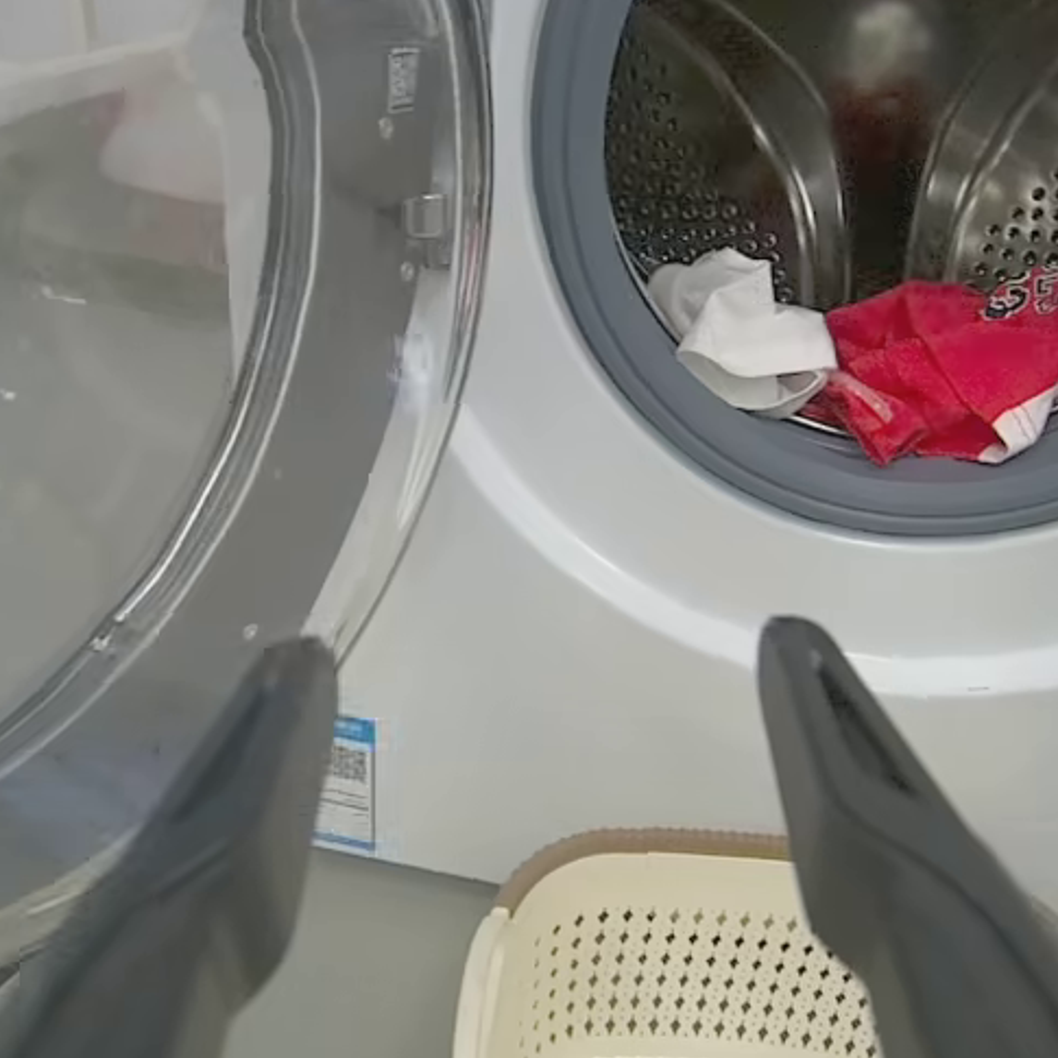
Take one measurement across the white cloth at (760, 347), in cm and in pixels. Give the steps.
Physical size ≈ 8.9 cm
Edge pixels: (677, 264), (810, 397)
Size in pixels = √((810 - 677)² + (397 - 264)²) = 188 px
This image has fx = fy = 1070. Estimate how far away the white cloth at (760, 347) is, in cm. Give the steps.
Distance from the camera = focal length · physical size / size in pixels = 1070 · 8.9 / 188 = 50.7 cm
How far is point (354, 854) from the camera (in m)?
0.598
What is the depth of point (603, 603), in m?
0.480
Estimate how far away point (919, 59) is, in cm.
63.3
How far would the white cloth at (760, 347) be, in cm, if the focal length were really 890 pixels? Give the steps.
Distance from the camera = focal length · physical size / size in pixels = 890 · 8.9 / 188 = 42.1 cm
